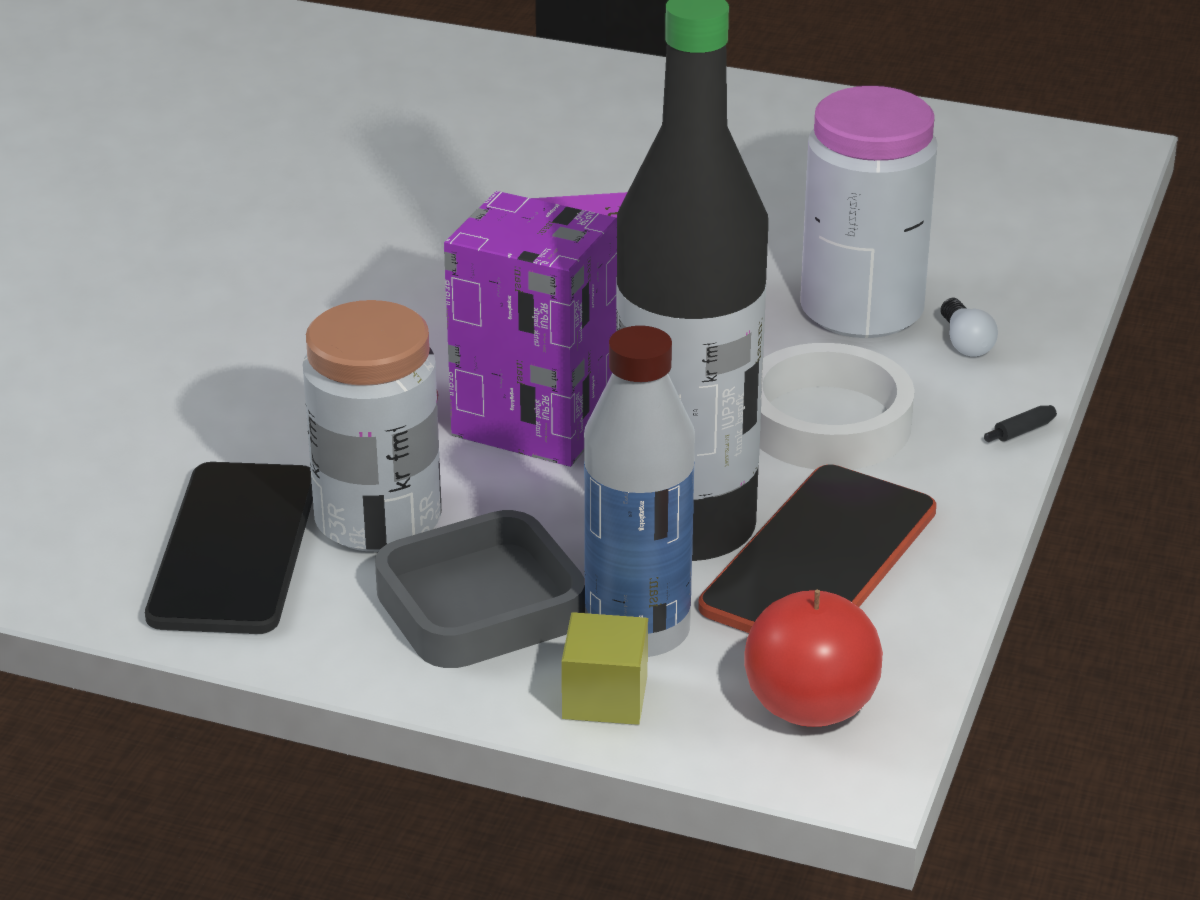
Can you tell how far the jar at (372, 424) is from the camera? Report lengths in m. Estimated at 1.33 metres.
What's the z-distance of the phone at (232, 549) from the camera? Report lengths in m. 1.37 metres.
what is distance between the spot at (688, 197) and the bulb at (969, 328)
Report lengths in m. About 0.32 metres apart.
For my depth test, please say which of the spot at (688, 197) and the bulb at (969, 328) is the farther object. The bulb at (969, 328) is further away.
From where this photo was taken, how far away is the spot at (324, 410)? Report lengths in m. Looks like 1.34 metres.
